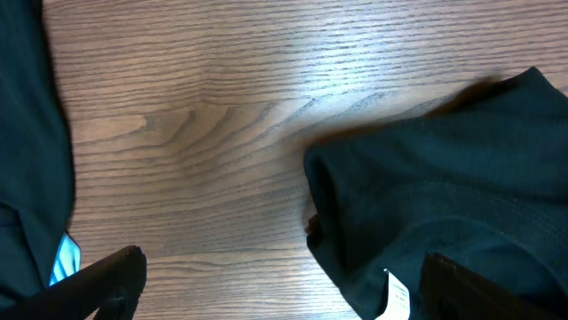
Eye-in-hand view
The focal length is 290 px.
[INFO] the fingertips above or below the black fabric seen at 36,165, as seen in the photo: below
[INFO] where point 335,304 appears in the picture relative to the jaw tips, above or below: below
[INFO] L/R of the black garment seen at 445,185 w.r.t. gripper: right
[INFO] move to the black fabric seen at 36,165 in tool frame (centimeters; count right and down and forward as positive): [-18.8, 2.7, 12.2]
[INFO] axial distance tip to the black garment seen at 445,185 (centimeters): 12.9
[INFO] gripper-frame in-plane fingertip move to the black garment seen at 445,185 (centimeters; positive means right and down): [13.0, 4.8]
